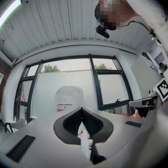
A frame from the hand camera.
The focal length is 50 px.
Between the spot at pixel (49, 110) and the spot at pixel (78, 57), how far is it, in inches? It comes to 64.5 inches.
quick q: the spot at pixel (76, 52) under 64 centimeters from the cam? no
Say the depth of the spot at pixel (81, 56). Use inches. Somewhere near 56.9 inches.
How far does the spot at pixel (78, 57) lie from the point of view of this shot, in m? 1.438 meters.
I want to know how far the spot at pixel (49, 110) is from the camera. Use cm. About 87.3 centimeters.
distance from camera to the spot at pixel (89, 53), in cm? Its depth is about 141.3 centimeters.
